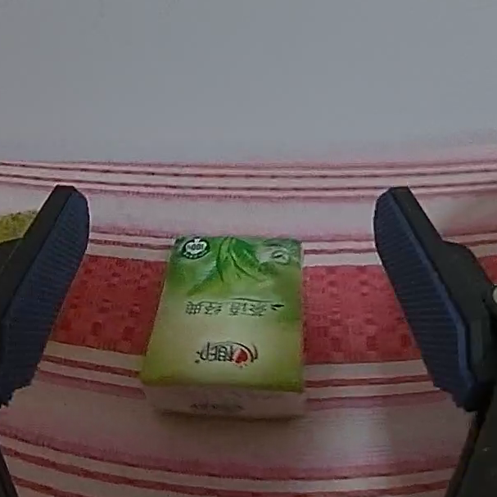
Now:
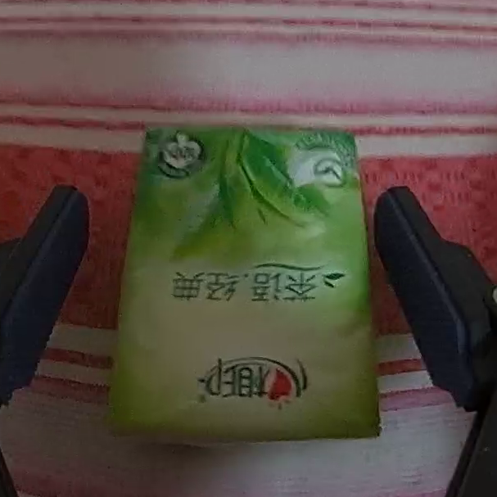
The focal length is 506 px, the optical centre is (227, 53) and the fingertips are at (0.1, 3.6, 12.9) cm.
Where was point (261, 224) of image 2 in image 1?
[238, 279]
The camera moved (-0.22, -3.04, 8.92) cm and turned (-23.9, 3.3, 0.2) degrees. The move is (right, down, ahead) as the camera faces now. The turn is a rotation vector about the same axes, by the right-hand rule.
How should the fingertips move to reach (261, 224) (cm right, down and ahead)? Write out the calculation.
Same point in image 1: (238, 279)
Lens distortion: too large to triangulate
Depth by eye ≈ 11.0 cm
Right of the camera ≈ 0.8 cm
Down from the camera ≈ 3.9 cm
Offset = (right, down, depth) - fingertips = (0.8, 3.9, 11.0) - (0.1, 3.6, 12.9) = (0.7, 0.3, -1.9) cm
Would closing now pinch that exact spot? yes
